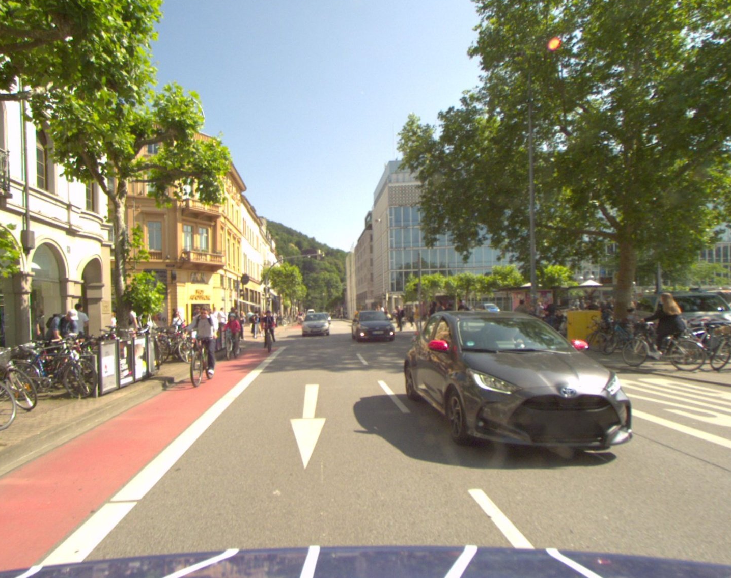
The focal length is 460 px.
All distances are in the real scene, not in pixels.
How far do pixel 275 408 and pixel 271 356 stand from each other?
9.26 meters

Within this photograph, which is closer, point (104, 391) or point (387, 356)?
point (104, 391)

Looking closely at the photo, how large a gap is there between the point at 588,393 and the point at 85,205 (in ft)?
56.3

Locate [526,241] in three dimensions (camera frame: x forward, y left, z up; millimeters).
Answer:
(25622, -8187, 2440)

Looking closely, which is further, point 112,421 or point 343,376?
point 343,376

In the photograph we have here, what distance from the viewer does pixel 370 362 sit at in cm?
1381

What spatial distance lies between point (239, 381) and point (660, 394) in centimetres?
868

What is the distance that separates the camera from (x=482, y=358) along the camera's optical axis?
6.23 meters

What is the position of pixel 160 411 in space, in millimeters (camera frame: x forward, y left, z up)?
(7593, 3612, -2124)

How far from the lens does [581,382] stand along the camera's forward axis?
10.8 metres

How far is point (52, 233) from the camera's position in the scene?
14068mm

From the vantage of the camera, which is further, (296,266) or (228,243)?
(296,266)

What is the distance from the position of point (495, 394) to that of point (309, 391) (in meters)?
4.80

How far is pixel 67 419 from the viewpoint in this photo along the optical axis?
21.6ft

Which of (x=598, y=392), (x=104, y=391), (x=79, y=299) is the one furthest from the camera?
(x=79, y=299)

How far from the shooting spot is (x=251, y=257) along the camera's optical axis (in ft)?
195

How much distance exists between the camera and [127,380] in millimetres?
8731

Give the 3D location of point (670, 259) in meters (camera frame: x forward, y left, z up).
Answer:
(23.59, -13.99, 1.30)

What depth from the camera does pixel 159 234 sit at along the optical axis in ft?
139

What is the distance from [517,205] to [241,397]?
62.2 feet

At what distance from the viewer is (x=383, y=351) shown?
1730 cm

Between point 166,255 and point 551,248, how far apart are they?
2735 centimetres

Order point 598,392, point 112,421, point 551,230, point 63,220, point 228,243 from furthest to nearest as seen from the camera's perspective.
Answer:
point 228,243
point 551,230
point 63,220
point 598,392
point 112,421
